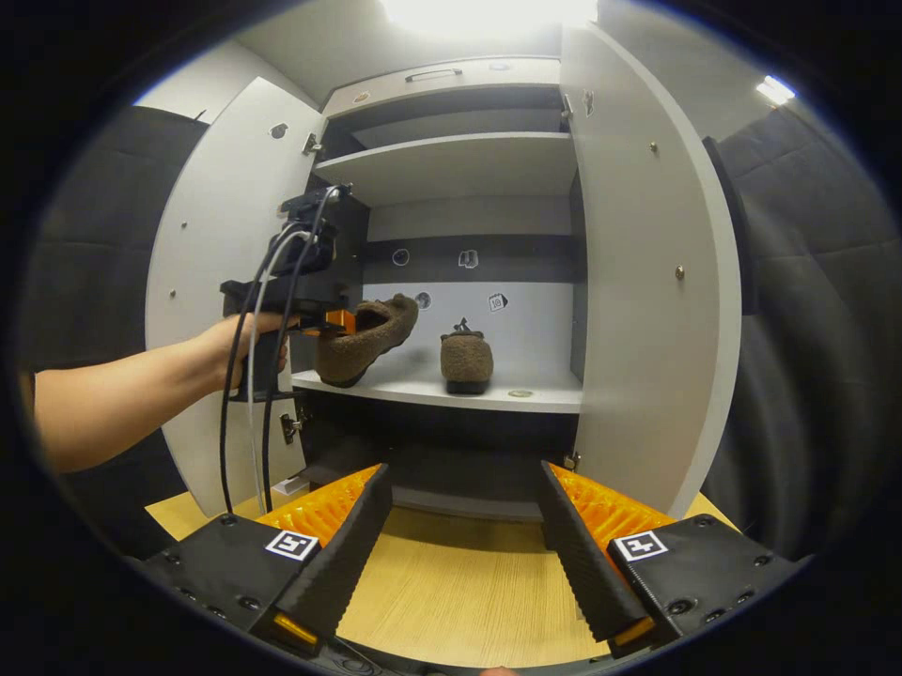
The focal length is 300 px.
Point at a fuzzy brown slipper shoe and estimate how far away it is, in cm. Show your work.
Location: (467, 360)
Endpoints: (441, 355), (491, 355)
Size in pixels = 491 - 441 = 50 px
True size ≈ 7.0 cm
Depth = focal length * true size / size in pixels = 300 * 7.0 / 50 = 42.0 cm
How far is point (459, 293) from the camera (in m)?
0.667
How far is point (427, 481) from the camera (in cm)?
46.1
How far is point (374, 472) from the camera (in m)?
0.134
